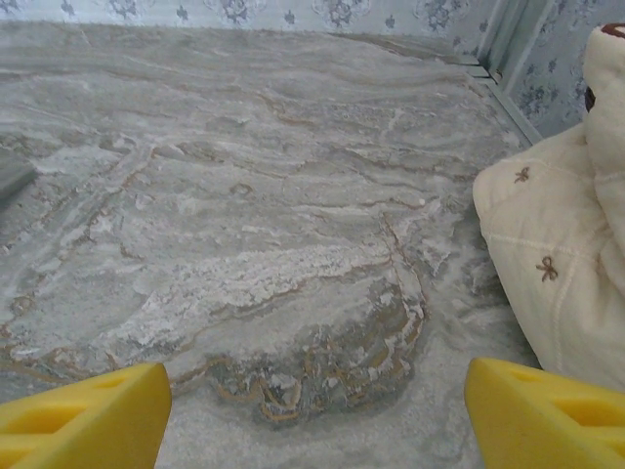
<question>What depth would a depth sensor at the camera report for the spot at <377, 441> (mm)?</question>
<answer>163</answer>
<question>Could you check which is nearer to the camera, the spot at <291, 110> or the spot at <92, 227>?</question>
<answer>spot at <92, 227></answer>
<question>What's the z-distance of the spot at <36, 21> from the camera (mm)?</question>
<answer>399</answer>
<question>Does the spot at <399, 291> or the spot at <201, 55> sit farther from the camera?</question>
<answer>spot at <201, 55></answer>
